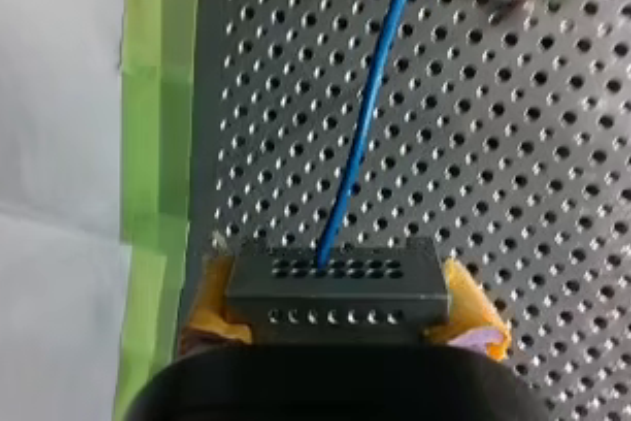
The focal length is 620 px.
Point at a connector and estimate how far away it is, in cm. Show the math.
Location: (339, 277)
Opposite edges: (227, 290), (446, 290)
Apparent size = 446 - 227 = 219 px
Real size ≈ 4.0 cm
Distance = focal length × real size / apparent size = 620 × 4.0 / 219 = 11.3 cm
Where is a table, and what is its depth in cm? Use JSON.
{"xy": [613, 236], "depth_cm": 37.1}
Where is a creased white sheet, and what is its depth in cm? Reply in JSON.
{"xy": [1, 133], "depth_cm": 44.9}
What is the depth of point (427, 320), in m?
0.11
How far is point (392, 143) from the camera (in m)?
0.39
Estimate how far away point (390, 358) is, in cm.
8.0
